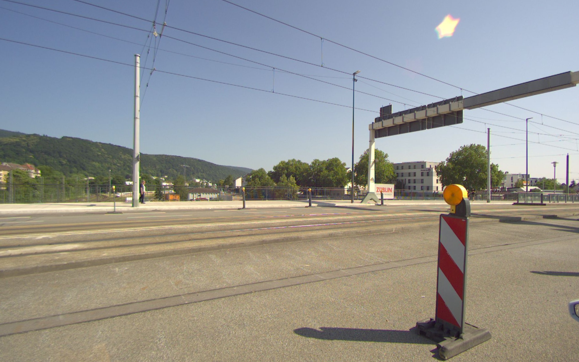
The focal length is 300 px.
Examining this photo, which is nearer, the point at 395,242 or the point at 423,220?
the point at 395,242

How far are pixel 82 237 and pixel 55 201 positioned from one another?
1744 centimetres

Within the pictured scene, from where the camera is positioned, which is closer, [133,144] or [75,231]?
[75,231]

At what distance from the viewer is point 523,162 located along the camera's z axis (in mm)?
45640

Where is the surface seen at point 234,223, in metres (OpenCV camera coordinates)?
(-1.66, 1.24, 9.15)

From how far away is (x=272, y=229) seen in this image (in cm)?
820

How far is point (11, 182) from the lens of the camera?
66.5 ft

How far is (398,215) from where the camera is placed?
12.4 metres

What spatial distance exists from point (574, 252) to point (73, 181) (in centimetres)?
2691

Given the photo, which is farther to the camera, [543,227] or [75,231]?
[543,227]

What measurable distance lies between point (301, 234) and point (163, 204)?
15.6 meters

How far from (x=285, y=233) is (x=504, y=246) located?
17.6 ft

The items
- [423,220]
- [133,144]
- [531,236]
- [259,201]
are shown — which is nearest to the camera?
[531,236]

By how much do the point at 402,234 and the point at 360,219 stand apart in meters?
2.33

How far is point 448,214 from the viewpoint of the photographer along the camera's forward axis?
9.85ft

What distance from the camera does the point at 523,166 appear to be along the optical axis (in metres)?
45.6

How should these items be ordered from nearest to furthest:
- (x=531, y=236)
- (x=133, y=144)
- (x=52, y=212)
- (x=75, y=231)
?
(x=75, y=231) → (x=531, y=236) → (x=52, y=212) → (x=133, y=144)

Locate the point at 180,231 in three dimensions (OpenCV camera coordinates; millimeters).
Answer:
(-2734, 1217, 7582)

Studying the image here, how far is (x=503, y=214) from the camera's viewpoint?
13437 mm

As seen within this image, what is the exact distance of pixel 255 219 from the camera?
10.1 m

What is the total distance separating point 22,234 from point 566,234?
14.9 m

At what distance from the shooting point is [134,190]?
19908mm

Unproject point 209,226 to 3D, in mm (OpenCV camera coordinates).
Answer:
(-2229, 1232, 8436)
